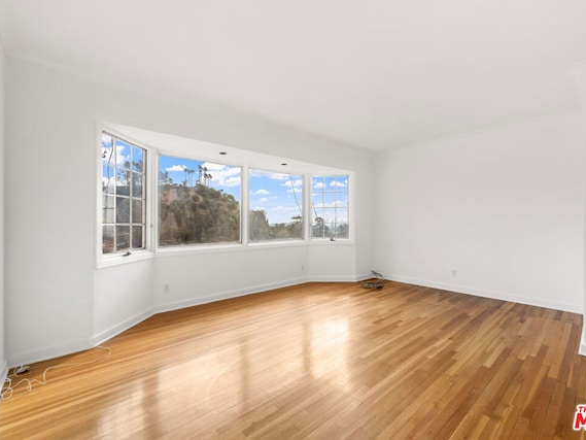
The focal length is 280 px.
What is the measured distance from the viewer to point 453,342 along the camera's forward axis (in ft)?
9.01

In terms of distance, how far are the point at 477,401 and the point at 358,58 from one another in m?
2.72

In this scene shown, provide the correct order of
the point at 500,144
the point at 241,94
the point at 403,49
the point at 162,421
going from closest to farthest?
the point at 162,421, the point at 403,49, the point at 241,94, the point at 500,144

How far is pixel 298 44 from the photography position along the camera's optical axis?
217 cm

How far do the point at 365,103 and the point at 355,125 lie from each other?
2.55 ft

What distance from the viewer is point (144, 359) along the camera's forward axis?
244 cm

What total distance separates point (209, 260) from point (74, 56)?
2709mm

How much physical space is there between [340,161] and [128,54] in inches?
140

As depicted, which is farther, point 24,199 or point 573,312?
point 573,312

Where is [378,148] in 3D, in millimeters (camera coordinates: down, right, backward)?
(-1395, 1676, -5402)

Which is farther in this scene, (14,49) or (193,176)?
(193,176)

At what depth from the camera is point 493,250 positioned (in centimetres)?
425

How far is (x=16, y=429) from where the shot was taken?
1.63m

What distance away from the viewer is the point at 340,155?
199 inches

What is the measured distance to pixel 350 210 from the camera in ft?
18.0

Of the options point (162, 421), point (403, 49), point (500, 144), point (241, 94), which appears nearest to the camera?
point (162, 421)

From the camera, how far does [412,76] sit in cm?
264

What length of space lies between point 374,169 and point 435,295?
2.68 meters

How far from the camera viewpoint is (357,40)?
6.91 feet

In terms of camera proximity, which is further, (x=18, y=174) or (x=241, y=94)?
(x=241, y=94)

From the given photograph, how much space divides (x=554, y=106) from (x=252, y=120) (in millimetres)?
3809

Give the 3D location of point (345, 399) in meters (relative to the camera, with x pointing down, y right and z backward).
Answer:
(1.21, 0.36, -1.87)

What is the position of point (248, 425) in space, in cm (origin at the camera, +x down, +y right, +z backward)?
(121, -26, -163)
